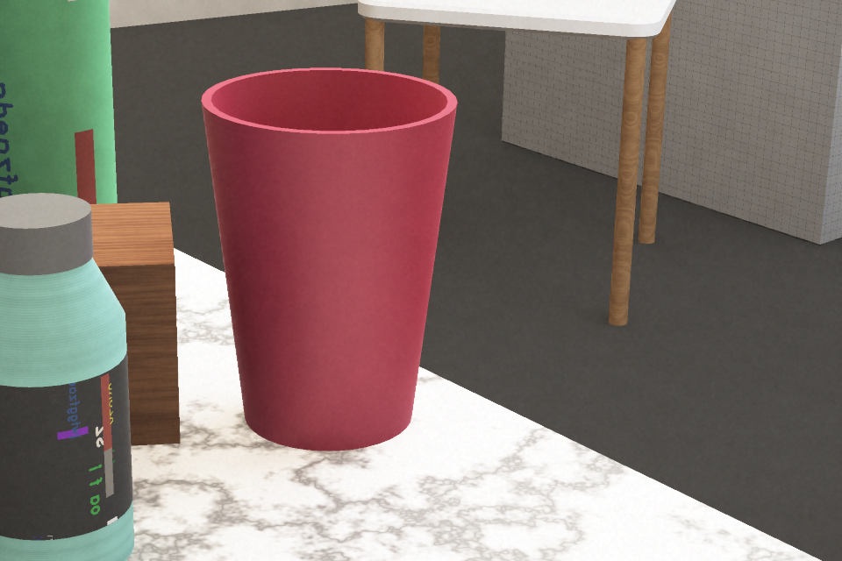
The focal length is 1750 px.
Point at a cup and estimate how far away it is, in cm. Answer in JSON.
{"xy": [328, 244], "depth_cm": 53.1}
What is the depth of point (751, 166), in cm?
301.8
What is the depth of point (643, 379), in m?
2.408
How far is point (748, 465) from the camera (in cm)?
216.9
